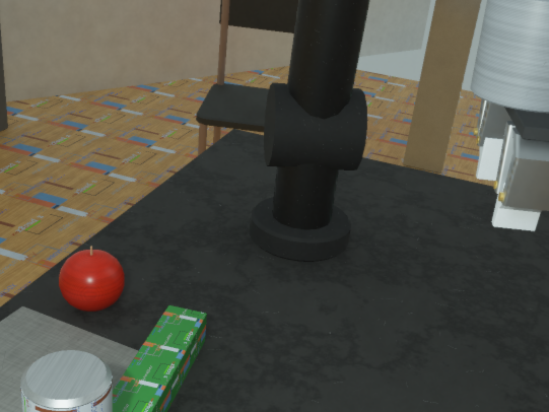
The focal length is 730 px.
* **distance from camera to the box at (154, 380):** 66.9 centimetres
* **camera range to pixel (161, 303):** 85.0 centimetres
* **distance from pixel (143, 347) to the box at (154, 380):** 5.1 centimetres
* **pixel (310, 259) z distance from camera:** 97.0 centimetres
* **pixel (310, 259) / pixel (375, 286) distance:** 9.6 centimetres
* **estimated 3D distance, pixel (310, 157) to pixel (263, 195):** 23.5 centimetres
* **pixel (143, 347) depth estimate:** 71.0 centimetres
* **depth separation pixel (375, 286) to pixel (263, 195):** 21.5 centimetres
